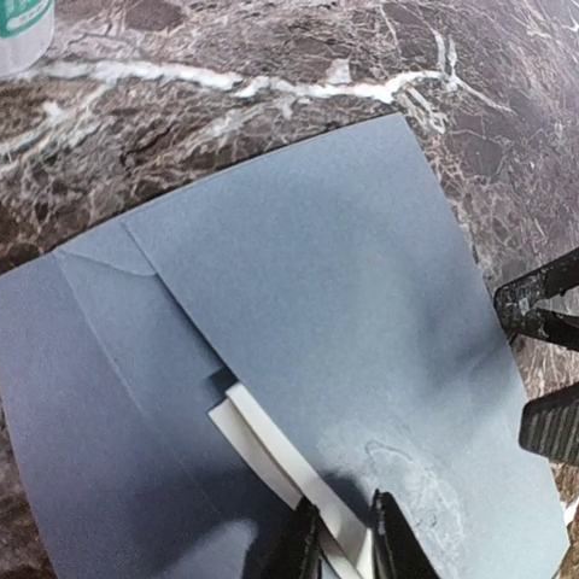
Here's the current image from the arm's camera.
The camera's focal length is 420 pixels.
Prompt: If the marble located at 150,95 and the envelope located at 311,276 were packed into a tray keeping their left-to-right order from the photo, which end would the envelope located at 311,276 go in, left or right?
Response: right

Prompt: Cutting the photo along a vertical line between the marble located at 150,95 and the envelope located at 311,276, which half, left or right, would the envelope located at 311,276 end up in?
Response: right

